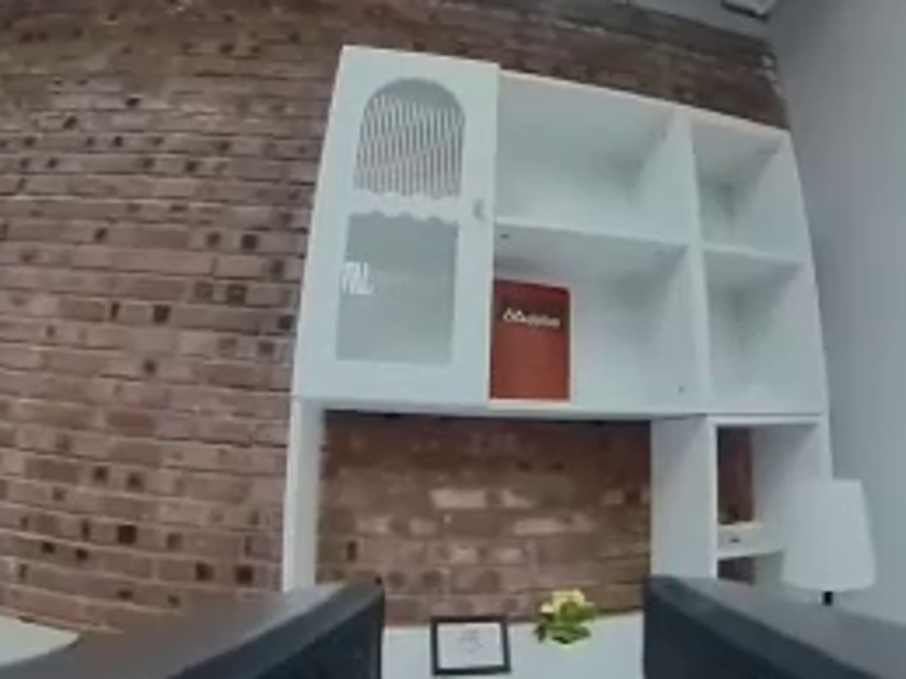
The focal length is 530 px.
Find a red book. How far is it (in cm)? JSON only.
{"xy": [529, 313], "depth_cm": 107.2}
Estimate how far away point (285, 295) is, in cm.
110.9
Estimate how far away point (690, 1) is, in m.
1.634
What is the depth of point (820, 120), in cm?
146.1
